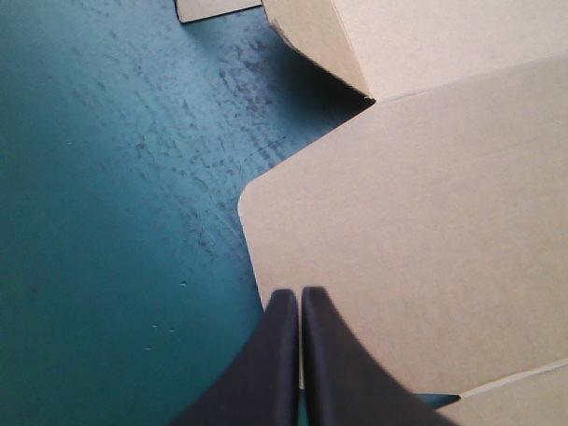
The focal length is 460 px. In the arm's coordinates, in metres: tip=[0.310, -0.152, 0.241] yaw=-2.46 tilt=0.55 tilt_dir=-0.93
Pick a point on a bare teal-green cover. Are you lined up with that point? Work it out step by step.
Bare teal-green cover: pixel (112, 234)
Going straight down, the gripper lands at: (292, 302)
Error right in the picture ≈ -0.111 m
Error up in the picture ≈ 0.046 m
Picture right, in the arm's axes = (cos(yaw), sin(yaw)) = (cos(-2.46), sin(-2.46)) = (-0.777, -0.630)
Picture up, in the arm's axes = (-sin(yaw), cos(yaw)) = (0.630, -0.777)
Move = error right · picture right + error up · picture up = -0.111 · (-0.777, -0.630) + 0.046 · (0.630, -0.777) = (0.115, 0.034) m
Target = tip + move = (0.310, -0.152) + (0.115, 0.034) = (0.425, -0.118) m
Length of the move = √(0.115² + 0.034²) = 0.120 m
Lined up (within 0.02 m)? 0.120 ≥ 0.02, so no
